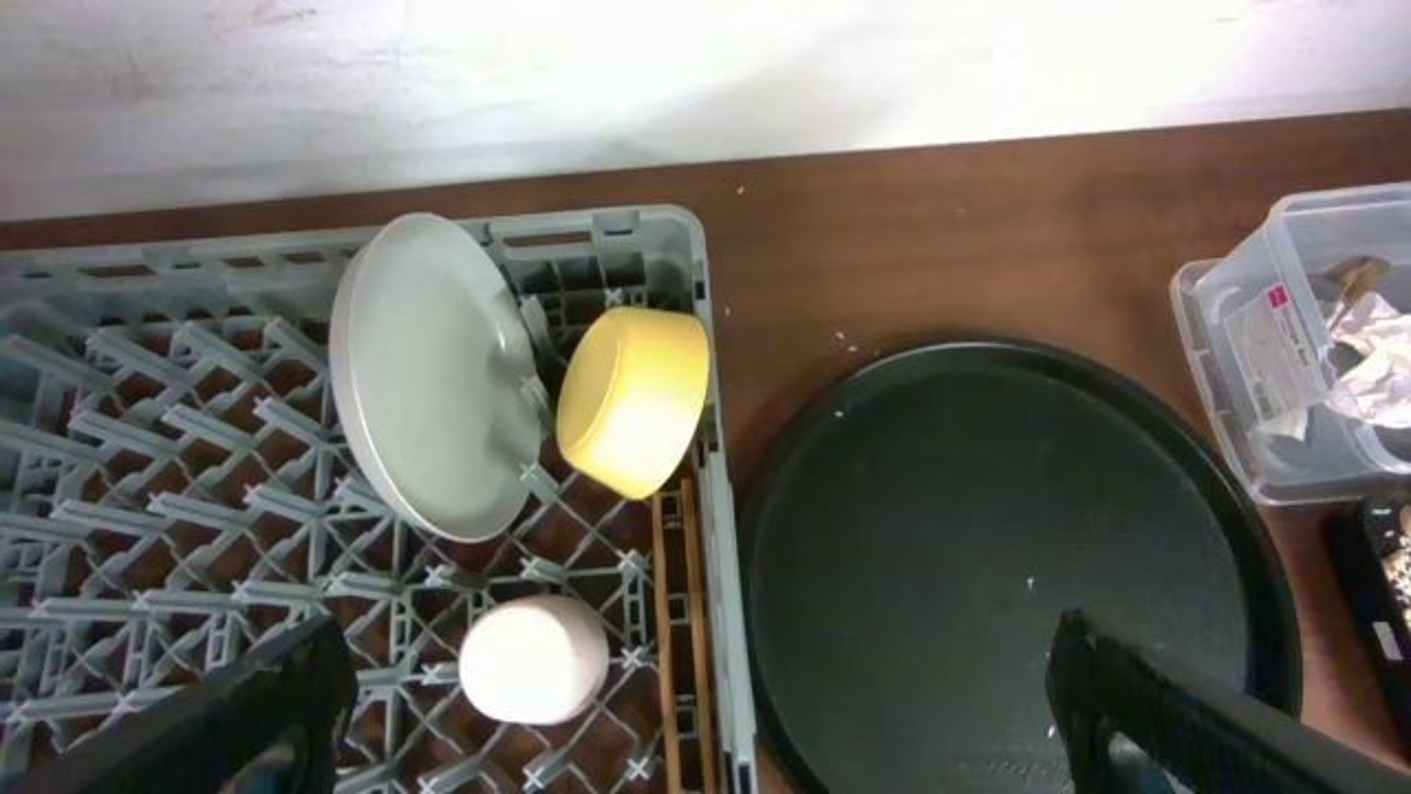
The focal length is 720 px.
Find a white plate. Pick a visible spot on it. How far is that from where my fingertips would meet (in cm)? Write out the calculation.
Where the fingertips would meet: at (699, 652), depth ≈ 9.5 cm
White plate: at (419, 378), depth ≈ 40.6 cm
Ahead = object depth - fingertip depth = 40.6 - 9.5 = 31.1 cm
Right of the fingertips ≈ -16.2 cm
Down from the fingertips ≈ -4.5 cm
Straight-line distance = sqrt(ahead^2 + right^2 + down^2) = sqrt(31.1^2 + (-16.2)^2 + (-4.5)^2) = 35.4 cm
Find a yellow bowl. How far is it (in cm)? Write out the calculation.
Position in the image: (636, 398)
Edge pixels: (604, 483), (661, 311)
Size in the image = sqrt((661 - 604)^2 + (483 - 311)^2) = 181 px
Real size ≈ 10.3 cm
Distance = focal length * real size / size in the image = 720 * 10.3 / 181 = 41.0 cm
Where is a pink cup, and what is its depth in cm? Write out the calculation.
Position in the image: (534, 660)
Edge pixels: (534, 596), (534, 724)
Size in the image = 724 - 596 = 128 px
Real size ≈ 6.2 cm
Distance = focal length * real size / size in the image = 720 * 6.2 / 128 = 34.9 cm
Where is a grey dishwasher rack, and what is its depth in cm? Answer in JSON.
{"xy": [133, 378], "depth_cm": 51.5}
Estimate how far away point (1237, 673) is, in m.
0.456
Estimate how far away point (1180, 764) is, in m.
0.071
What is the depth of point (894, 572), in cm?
47.9
